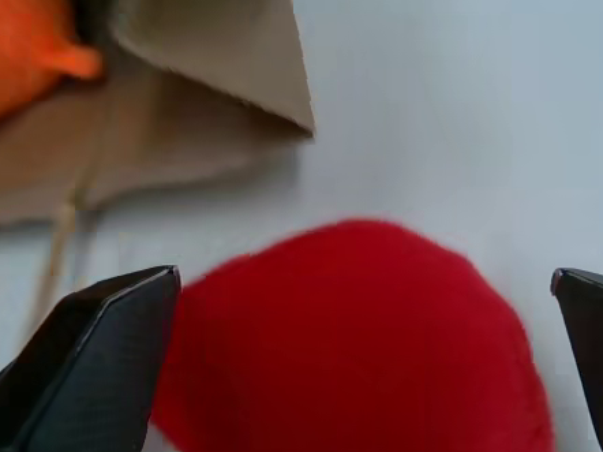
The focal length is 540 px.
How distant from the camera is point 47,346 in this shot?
0.065 metres

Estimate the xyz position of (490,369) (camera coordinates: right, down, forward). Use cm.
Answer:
(3.1, 2.3, 8.5)

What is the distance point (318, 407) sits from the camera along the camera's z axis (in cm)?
8.4

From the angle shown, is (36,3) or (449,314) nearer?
(449,314)

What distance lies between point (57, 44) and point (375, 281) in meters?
0.124

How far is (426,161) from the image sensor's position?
0.521 feet

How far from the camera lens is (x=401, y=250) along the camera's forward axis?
0.337 feet

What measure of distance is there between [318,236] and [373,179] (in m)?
0.049

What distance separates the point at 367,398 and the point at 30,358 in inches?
1.89

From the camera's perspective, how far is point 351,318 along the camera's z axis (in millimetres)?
92

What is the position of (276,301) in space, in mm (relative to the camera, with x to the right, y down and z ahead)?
(-4, 14, 97)

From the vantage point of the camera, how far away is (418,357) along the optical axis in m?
0.086

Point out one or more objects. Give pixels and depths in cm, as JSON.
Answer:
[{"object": "red plush toy", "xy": [359, 404], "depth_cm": 8.3}]

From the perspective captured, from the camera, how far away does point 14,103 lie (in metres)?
0.160

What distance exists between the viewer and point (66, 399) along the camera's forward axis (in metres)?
0.061

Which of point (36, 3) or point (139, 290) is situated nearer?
point (139, 290)

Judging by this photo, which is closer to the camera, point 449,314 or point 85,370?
point 85,370

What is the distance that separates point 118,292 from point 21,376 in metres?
0.018
